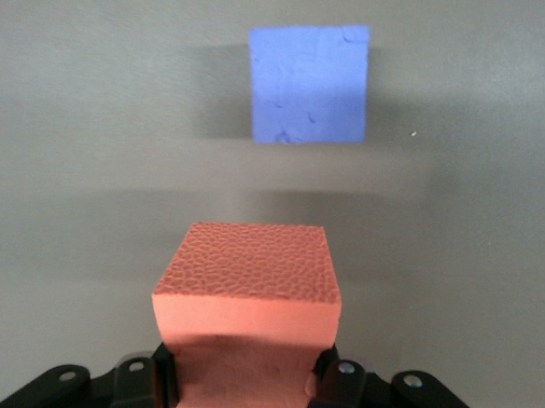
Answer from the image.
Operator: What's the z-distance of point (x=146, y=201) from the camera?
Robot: around 26.5 centimetres
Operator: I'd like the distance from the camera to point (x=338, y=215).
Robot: around 27.1 centimetres
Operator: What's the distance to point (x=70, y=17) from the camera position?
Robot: around 23.0 centimetres
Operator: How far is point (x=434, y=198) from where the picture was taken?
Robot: around 26.9 centimetres
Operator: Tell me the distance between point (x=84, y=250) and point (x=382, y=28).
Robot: around 26.5 centimetres
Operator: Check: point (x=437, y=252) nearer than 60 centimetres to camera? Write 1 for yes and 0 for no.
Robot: 1
